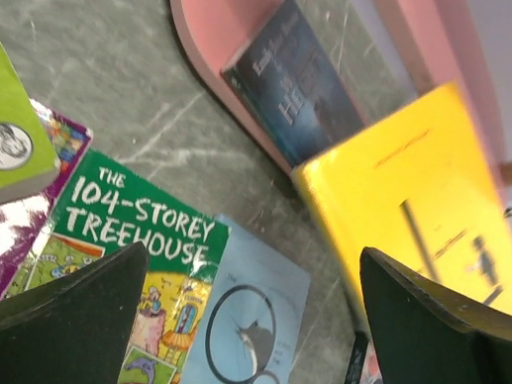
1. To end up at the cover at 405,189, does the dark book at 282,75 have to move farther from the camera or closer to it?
Closer.
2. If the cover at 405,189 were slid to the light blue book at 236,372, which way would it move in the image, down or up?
Down.
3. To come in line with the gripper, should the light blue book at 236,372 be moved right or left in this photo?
Right.
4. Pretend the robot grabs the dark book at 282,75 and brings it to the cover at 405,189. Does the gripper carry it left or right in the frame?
Right.
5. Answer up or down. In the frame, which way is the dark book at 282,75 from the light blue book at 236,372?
Up.
